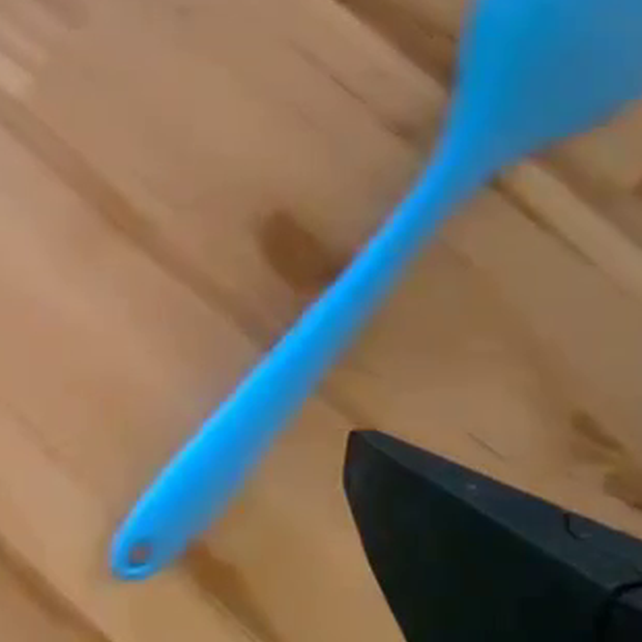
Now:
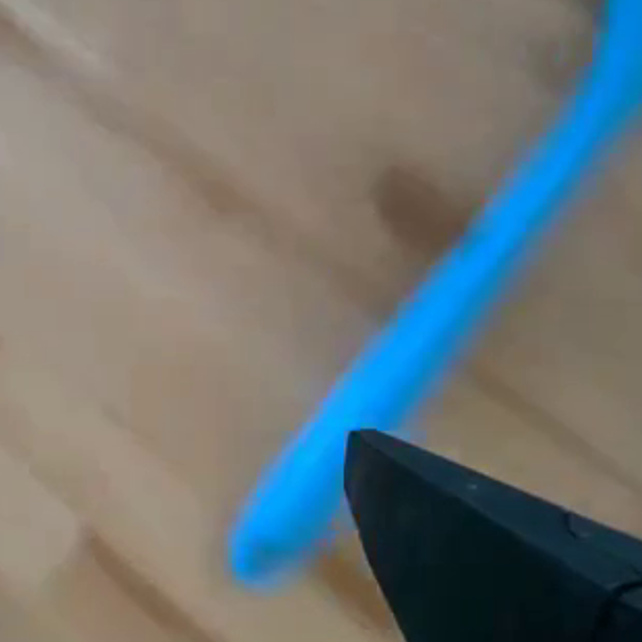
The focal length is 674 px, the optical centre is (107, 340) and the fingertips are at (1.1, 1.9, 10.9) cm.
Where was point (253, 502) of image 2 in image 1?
[136, 498]
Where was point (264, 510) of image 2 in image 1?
[144, 506]
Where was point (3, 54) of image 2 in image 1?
out of view
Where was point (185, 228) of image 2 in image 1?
[88, 245]
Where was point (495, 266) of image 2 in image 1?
[360, 309]
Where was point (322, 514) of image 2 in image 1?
[201, 512]
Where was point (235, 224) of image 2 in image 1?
[133, 245]
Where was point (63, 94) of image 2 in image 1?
out of view
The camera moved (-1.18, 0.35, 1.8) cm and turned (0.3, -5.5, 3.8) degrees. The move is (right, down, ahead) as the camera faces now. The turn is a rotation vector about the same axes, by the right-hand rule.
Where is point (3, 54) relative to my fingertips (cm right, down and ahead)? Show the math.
In image 1: out of view, so can't triangulate
Depth: about 23.4 cm
Right of the camera = (x - centre x) * depth / focal length = (3 - 107) * 23.4 / 674 = -3.6 cm
Down from the camera = (y - centre y) * depth / focal length = (54 - 340) * 23.4 / 674 = -9.9 cm
From the fingertips = (right, down, depth) - fingertips = (-3.6, -9.9, 23.4) - (1.1, 1.9, 10.9) = (-4.7, -11.8, 12.5) cm
Would the fingertips close on that exact spot? no
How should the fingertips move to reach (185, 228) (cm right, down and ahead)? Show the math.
In image 1: (88, 245)
Lens distortion: small
Without the rotation = (88, 245) rotated by (-0.3, 5.5, -3.8) degrees = (147, 248)
Disparity in x = 147 - 185 = -38 px
Pixels from centre = 147 - 107 = 40 px
Depth = (focal length * move right - pixels from centre * move ahead) / disparity = (674 * (-1.18) - 40 * 1.8) / (-38) = (-795.32 - 72) / (-38) = -867.32 / (-38) = 22.8 cm
Right of the camera = (x - centre x) * depth / focal length = (185 - 107) * 22.8 / 674 = 2.6 cm
Down from the camera = (y - centre y) * depth / focal length = (228 - 340) * 22.8 / 674 = -3.8 cm
From the fingertips = (right, down, depth) - fingertips = (2.6, -3.8, 22.8) - (1.1, 1.9, 10.9) = (1.5, -5.7, 11.9) cm
Would the fingertips close on that exact spot? no
